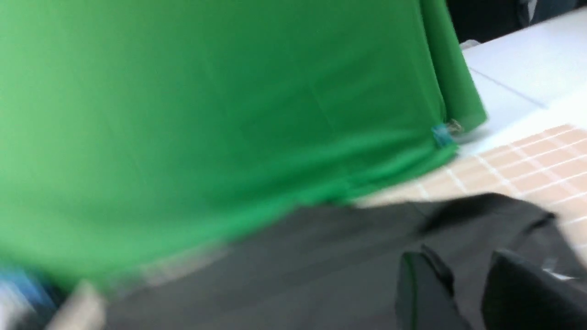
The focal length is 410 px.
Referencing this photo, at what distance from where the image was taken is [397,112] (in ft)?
1.948

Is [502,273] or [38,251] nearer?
[502,273]

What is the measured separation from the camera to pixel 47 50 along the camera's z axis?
1.851 feet

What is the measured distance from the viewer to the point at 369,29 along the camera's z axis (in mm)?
546

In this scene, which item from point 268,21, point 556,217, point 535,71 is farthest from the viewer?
point 535,71

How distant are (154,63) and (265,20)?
0.532ft

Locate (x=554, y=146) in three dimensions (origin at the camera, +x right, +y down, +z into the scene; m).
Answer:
(0.330, -0.028, 0.528)

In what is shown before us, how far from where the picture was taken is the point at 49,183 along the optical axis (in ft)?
2.075

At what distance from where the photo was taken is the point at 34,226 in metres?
0.658

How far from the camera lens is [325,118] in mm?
605

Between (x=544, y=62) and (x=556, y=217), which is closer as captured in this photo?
(x=556, y=217)

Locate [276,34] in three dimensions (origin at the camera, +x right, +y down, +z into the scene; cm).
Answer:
(-2.2, -18.0, 55.6)

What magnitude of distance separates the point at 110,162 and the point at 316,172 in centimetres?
30.7

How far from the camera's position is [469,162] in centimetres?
57.8

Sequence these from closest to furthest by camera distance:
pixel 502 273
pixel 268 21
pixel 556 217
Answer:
pixel 502 273
pixel 556 217
pixel 268 21

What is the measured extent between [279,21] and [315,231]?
0.928ft

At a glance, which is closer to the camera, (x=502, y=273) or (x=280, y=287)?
(x=502, y=273)

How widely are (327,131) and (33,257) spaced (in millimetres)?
517

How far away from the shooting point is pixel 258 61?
56.9 centimetres

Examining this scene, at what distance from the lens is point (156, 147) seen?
0.611 meters

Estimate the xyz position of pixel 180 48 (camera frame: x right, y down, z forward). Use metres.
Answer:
(-0.151, -0.162, 0.562)

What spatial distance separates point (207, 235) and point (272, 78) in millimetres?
271

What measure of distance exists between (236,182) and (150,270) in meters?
0.198
